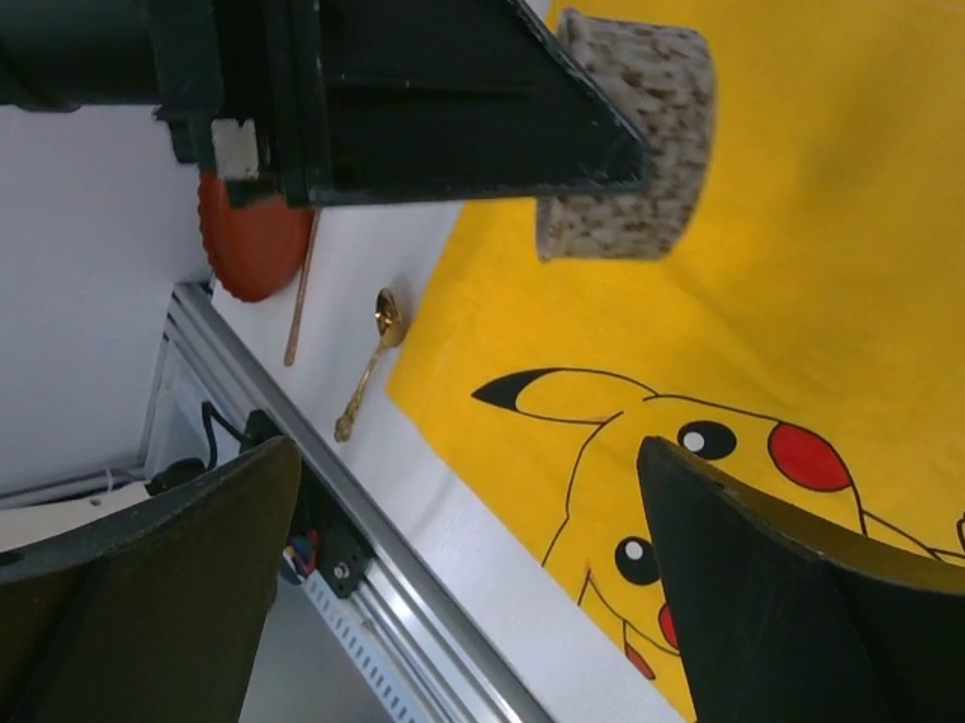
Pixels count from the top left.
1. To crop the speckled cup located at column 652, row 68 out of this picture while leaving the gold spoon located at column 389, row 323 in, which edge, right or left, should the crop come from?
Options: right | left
right
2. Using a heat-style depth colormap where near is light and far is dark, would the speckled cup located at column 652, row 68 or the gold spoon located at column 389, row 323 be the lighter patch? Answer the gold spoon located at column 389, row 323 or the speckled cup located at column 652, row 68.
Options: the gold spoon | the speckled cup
the speckled cup
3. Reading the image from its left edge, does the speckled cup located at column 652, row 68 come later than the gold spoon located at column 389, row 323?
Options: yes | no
yes
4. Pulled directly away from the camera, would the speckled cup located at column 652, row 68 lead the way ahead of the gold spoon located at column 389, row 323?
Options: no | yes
no
